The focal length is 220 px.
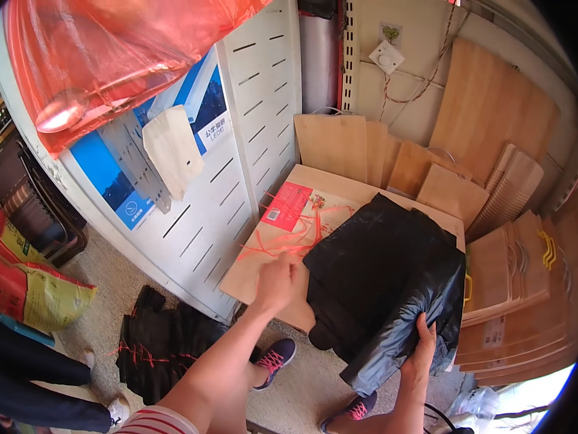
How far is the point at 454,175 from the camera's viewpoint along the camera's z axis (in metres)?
0.57

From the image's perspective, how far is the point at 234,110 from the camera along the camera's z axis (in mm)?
415

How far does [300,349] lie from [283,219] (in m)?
0.52

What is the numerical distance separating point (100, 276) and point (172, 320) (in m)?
0.78

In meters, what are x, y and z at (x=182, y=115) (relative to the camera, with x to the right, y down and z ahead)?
(-0.171, -0.167, 0.305)

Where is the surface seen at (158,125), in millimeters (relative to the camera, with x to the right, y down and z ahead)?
(-193, -139, 270)

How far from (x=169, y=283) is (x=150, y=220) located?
0.15m

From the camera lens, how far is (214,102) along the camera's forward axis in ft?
1.22

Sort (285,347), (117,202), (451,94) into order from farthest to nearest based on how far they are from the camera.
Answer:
(285,347)
(451,94)
(117,202)

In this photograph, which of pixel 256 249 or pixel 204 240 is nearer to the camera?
pixel 204 240

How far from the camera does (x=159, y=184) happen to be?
29.6cm

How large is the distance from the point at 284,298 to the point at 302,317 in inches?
4.71

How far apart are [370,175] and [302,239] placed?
1.274 feet

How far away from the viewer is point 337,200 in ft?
2.27

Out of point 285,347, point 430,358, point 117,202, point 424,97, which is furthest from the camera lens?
point 285,347

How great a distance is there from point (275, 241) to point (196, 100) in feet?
1.32

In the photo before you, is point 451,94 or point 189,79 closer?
point 189,79

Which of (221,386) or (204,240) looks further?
(204,240)

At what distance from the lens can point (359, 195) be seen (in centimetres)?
70.5

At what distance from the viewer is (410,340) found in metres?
0.32

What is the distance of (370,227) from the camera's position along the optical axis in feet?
1.89

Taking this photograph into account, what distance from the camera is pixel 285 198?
69.9 cm

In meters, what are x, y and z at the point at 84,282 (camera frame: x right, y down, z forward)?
(-1.219, 0.407, 0.867)
